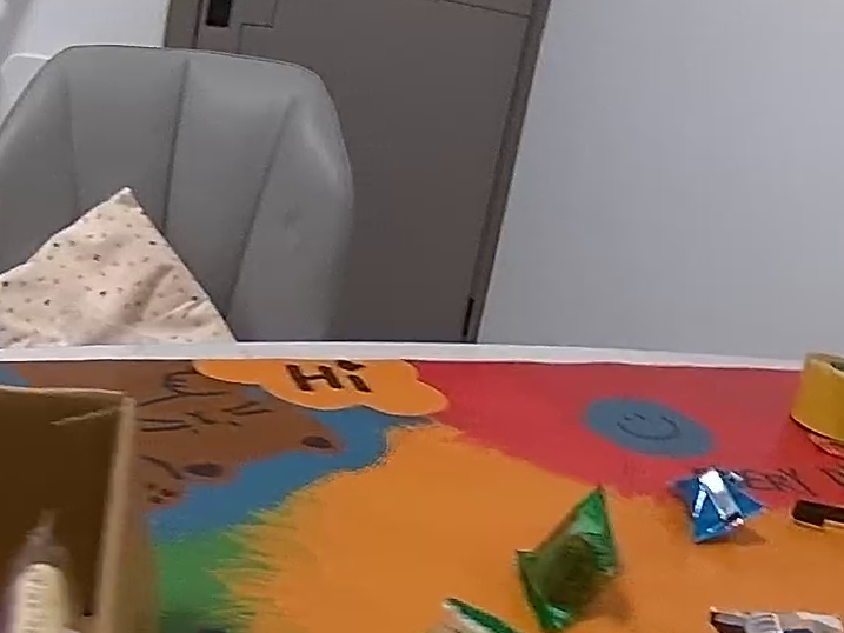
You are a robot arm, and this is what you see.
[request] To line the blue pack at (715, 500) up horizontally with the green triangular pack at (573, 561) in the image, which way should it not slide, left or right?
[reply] Right.
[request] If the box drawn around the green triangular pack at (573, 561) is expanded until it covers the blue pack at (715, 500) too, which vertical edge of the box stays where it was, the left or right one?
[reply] Left.
